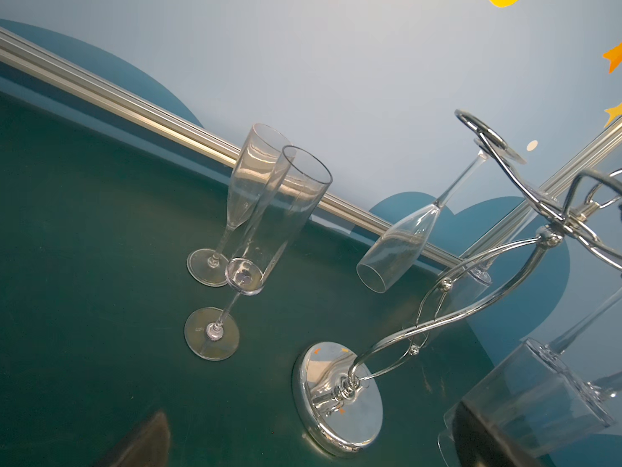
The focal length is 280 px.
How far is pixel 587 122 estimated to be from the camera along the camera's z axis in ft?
2.24

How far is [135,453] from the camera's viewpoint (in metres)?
0.07

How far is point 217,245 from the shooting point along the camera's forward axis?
1.473ft

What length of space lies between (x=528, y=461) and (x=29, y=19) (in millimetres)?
631

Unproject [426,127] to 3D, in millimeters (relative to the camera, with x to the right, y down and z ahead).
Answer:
(244, -204, 615)

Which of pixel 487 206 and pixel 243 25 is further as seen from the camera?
pixel 487 206

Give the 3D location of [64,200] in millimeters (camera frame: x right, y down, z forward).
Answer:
(-314, -38, 361)

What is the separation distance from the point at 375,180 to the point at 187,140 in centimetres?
41.1

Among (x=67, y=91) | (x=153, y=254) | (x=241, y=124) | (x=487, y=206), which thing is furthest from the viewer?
(x=487, y=206)

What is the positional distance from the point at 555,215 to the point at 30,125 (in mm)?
638

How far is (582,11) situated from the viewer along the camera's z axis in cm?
53.1

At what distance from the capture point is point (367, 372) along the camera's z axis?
1.369ft

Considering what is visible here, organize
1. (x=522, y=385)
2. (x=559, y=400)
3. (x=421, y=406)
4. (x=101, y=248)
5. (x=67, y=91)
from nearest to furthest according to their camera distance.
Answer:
(x=559, y=400) < (x=522, y=385) < (x=101, y=248) < (x=67, y=91) < (x=421, y=406)

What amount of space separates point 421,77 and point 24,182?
2.058 feet

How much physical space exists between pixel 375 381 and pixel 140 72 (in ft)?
1.93

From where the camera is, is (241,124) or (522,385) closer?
(522,385)

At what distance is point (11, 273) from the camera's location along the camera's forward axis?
273 millimetres

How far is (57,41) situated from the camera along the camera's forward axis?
1.369 ft

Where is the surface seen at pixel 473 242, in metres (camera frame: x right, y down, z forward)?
(0.512, 0.033, 0.896)

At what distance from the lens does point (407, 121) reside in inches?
23.57

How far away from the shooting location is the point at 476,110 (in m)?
0.61

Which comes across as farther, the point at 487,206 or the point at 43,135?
the point at 487,206

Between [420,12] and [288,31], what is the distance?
21.5cm
